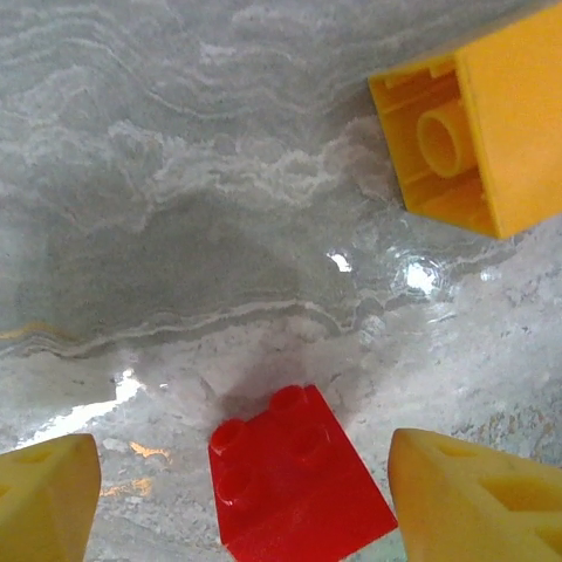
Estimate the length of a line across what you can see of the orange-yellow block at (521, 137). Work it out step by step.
Actual span ≈ 3.2 cm
Endpoints: (483, 36), (552, 216)
Span in the image = √((552 - 483)² + (216 - 36)²) = 193 px
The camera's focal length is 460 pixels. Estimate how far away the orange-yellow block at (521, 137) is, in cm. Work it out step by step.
Depth = focal length × actual span / span in the image = 460 × 3.2 / 193 = 7.6 cm
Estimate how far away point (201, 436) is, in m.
0.115
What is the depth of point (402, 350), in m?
0.117
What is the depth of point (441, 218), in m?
0.092
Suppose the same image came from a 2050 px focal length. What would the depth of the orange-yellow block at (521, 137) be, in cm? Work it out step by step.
Depth = focal length × actual span / span in the image = 2050 × 3.2 / 193 = 34.0 cm
